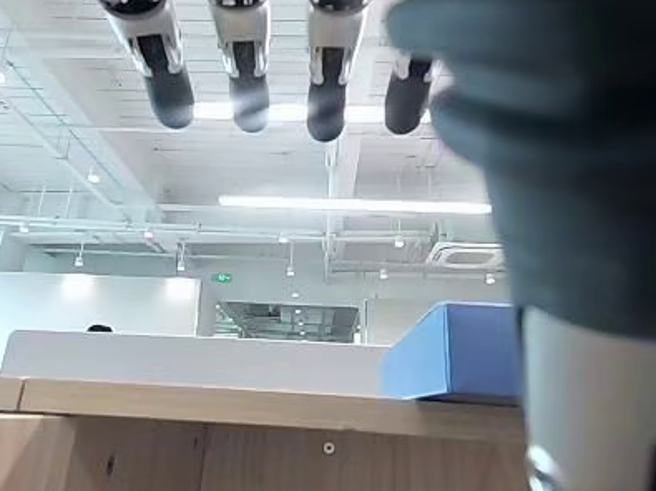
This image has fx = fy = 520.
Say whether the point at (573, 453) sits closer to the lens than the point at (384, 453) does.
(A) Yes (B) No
(A) Yes

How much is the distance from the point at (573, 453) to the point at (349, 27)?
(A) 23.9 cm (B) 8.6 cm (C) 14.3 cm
(C) 14.3 cm

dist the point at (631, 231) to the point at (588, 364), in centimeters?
1.8 cm.

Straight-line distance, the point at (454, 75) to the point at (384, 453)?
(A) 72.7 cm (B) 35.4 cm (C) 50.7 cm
(C) 50.7 cm

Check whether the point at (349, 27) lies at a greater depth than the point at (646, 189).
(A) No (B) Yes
(B) Yes

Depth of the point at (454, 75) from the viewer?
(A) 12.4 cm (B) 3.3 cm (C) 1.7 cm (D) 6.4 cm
(D) 6.4 cm

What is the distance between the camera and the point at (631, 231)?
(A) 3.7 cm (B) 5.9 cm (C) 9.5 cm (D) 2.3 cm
(B) 5.9 cm

